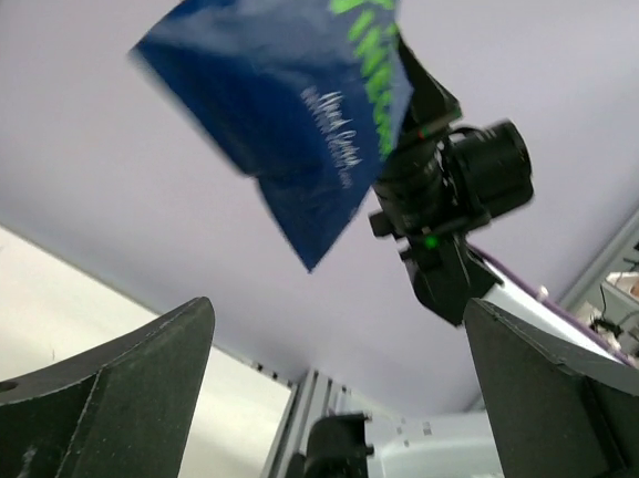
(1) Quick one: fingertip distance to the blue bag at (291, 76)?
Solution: 7.7 centimetres
